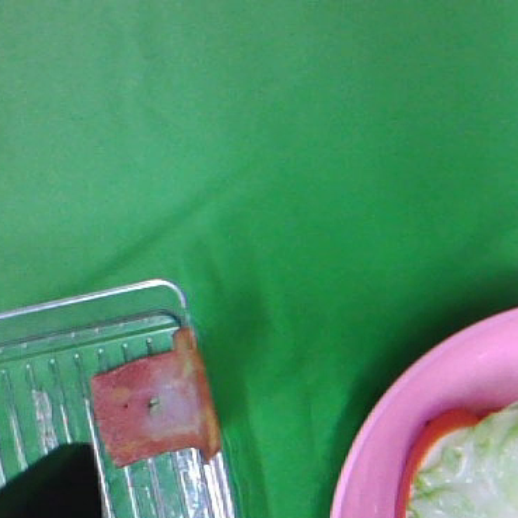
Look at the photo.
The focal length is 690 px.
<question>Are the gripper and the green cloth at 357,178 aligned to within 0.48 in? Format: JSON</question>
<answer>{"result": false}</answer>
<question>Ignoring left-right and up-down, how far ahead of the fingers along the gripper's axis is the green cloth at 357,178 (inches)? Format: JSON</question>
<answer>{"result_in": 8.1}</answer>
